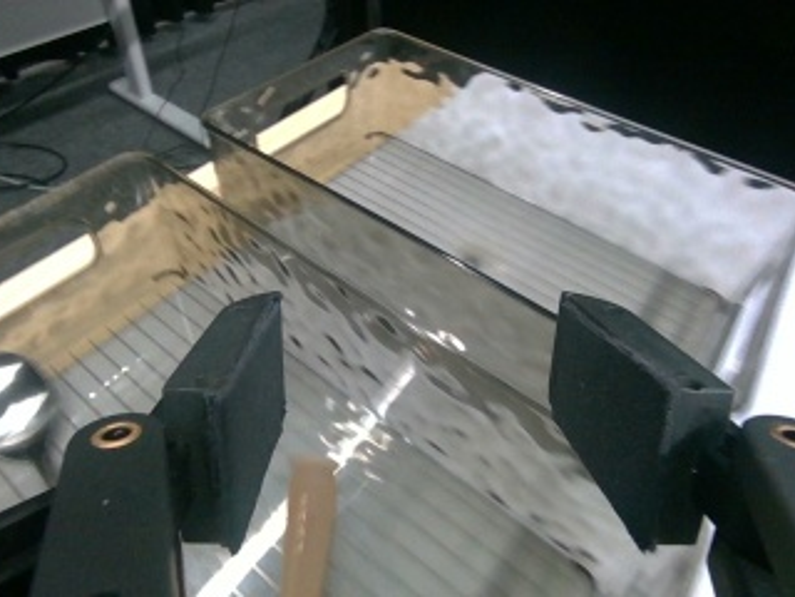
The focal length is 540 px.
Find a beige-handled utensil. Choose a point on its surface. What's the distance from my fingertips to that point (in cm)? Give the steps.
Where the fingertips would meet: pixel (416, 334), depth ≈ 11.4 cm
Beige-handled utensil: pixel (314, 488), depth ≈ 22.1 cm
Forward = object depth − fingertip depth = 22.1 − 11.4 = 10.7 cm
Right of the fingertips ≈ -3.3 cm
Down from the fingertips ≈ 7.0 cm
Distance = √(forward² + right² + down²) = √(10.7² + (-3.3)² + 7.0²) = 13.2 cm
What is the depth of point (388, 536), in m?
0.212
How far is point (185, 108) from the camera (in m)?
1.654
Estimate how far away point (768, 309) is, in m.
0.204
